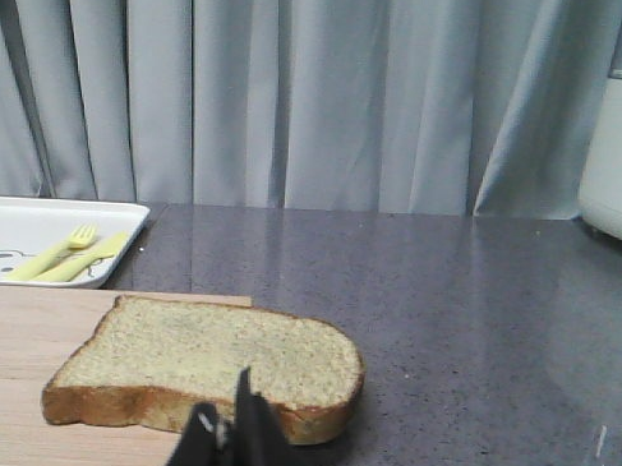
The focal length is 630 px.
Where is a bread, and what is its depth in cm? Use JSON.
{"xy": [156, 358], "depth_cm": 30.7}
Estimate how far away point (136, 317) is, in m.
0.354
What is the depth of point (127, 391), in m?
0.279
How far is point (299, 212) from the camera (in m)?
0.752
